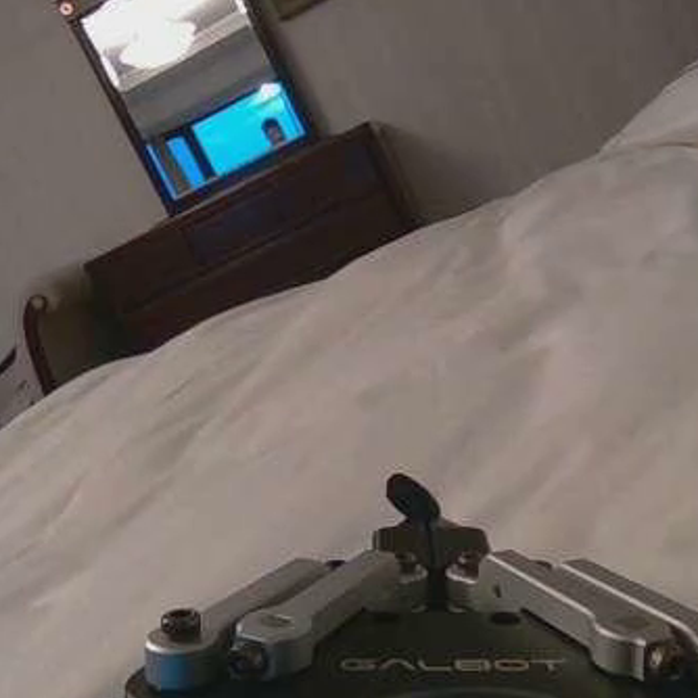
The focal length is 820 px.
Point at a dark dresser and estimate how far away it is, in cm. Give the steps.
Pixel: (291, 222)
Opposite edges: (112, 315), (392, 171)
Apparent size = √((392 - 112)² + (315 - 171)²) = 315 px
Physical size ≈ 114.8 cm
Depth = focal length · physical size / apparent size = 820 · 114.8 / 315 = 298.8 cm
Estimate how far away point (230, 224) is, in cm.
286.7
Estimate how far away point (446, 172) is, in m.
3.26
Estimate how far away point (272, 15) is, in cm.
314.8
